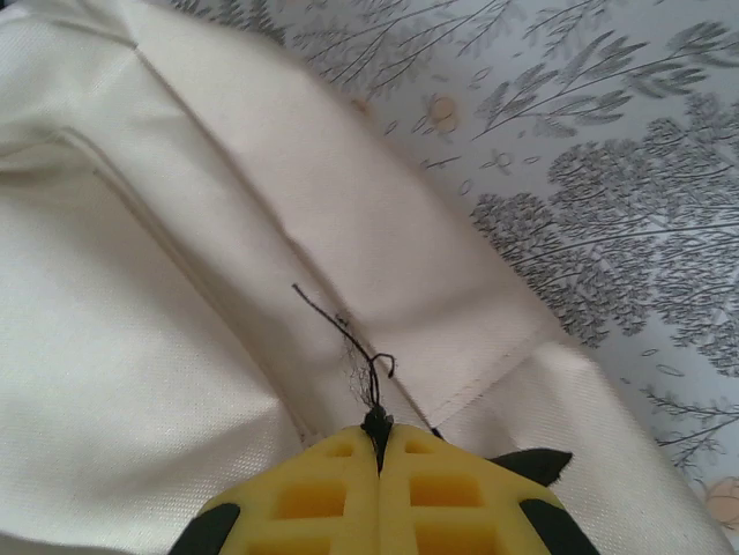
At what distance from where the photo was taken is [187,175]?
0.140 m

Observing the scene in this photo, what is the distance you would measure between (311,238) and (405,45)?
122mm

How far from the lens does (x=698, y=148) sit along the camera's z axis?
0.174 metres

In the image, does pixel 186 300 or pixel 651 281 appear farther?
pixel 651 281

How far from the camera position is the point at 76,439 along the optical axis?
120 millimetres

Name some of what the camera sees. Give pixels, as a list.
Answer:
- frayed dark thread [348, 335]

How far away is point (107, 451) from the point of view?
11.9 centimetres

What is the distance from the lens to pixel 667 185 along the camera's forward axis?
177 millimetres

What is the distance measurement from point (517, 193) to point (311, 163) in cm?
9.6

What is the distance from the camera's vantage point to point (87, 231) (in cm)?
13.2

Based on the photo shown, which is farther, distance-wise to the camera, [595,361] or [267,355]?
[595,361]

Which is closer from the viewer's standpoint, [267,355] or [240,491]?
[240,491]

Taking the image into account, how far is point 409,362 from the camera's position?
14.1 cm

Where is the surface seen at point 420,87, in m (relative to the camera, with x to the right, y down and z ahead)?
(0.022, -0.087, 0.206)

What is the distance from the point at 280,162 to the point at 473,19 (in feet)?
0.404

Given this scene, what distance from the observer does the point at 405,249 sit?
0.476 feet

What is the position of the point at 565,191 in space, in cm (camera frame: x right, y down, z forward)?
(8.0, -3.6, 18.7)

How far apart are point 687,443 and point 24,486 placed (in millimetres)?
221
